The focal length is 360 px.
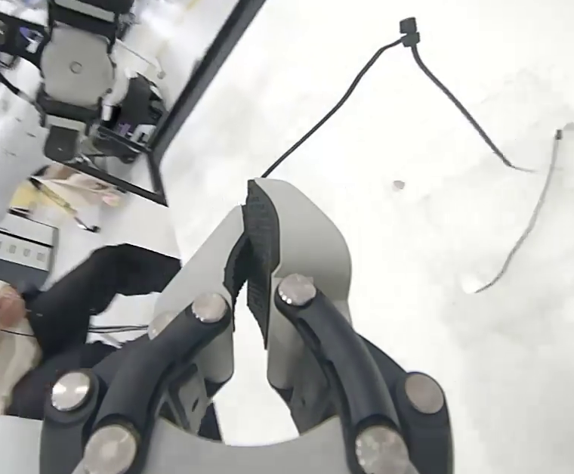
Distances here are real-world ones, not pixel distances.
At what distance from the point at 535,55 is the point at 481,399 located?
19.8cm

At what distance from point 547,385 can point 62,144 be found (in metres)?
0.342

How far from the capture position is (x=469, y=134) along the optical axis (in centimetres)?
23.4

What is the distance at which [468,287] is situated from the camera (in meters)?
0.211

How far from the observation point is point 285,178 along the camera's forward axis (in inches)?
13.87

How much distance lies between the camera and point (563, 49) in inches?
8.16

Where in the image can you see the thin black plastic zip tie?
(411,30)

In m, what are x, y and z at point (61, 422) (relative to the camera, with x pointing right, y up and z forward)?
(-0.039, -0.032, 0.063)

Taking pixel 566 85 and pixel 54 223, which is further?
pixel 54 223

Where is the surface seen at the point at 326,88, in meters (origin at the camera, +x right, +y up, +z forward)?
(0.036, 0.140, 0.348)

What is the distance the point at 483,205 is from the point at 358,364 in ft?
0.587

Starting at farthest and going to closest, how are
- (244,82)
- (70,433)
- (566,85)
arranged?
(244,82) > (566,85) > (70,433)

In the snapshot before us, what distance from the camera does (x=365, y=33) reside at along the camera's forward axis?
332 millimetres

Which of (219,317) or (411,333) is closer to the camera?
(219,317)

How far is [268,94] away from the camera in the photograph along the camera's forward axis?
1.391 feet

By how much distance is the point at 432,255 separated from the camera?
0.231m

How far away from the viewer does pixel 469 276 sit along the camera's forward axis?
0.699ft

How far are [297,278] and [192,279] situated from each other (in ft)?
0.094
